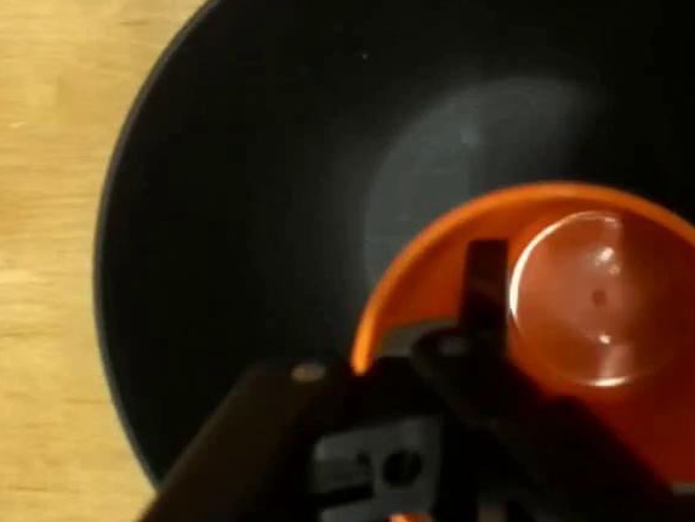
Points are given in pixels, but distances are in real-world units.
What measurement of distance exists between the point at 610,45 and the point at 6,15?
169 mm

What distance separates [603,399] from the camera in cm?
21.1

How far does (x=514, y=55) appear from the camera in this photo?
0.219 metres

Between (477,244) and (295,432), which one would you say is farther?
(477,244)

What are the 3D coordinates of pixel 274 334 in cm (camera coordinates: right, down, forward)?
(-1.8, 1.9, 23.8)

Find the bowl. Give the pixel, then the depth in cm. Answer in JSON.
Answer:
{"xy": [251, 119], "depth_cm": 21.4}

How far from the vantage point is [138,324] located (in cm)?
20.9

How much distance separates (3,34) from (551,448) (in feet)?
0.747

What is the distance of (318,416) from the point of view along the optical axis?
0.363ft

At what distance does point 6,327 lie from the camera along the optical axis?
0.296 m

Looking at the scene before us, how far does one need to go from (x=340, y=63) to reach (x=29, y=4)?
100 mm

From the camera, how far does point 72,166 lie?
274 mm

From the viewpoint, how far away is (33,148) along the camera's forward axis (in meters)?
0.276

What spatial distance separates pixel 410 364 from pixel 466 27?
11.8cm

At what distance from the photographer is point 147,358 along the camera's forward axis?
21.1 centimetres

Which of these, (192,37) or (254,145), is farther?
(254,145)

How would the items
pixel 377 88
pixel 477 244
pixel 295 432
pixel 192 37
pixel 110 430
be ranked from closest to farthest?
pixel 295 432
pixel 477 244
pixel 192 37
pixel 377 88
pixel 110 430

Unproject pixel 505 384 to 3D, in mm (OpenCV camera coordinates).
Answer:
(20, 16, 112)
